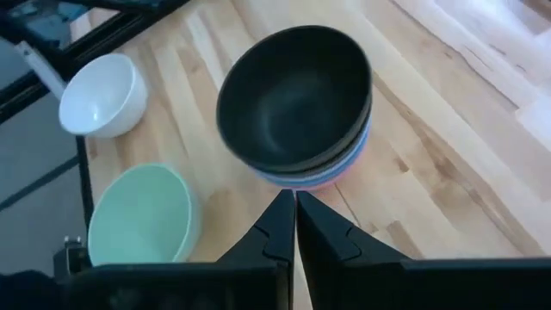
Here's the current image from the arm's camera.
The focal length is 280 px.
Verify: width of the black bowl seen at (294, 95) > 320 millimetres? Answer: No.
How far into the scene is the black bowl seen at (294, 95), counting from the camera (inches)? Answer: 12.2 inches.
